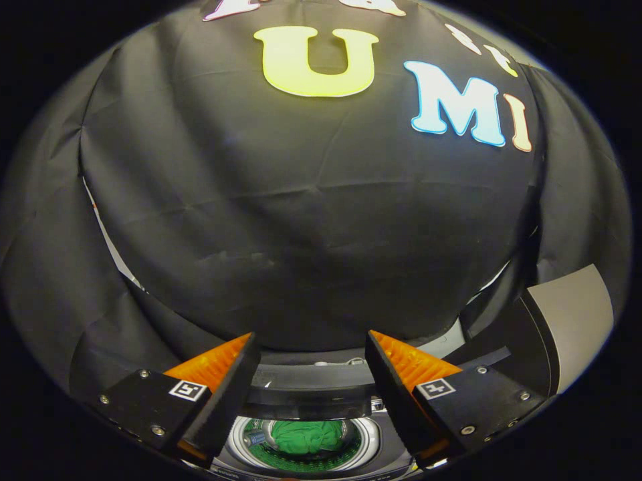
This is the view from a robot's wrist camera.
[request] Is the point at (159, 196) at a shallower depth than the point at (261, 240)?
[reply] Yes.
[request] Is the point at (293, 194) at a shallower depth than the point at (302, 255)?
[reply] Yes.
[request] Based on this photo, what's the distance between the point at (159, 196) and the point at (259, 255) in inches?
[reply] ~13.1 in
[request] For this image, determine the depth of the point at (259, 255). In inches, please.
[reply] Approximately 23.7 in.
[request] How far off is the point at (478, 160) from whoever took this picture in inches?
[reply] It's about 21.0 in away.
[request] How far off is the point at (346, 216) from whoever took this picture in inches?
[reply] Somewhere near 23.5 in.
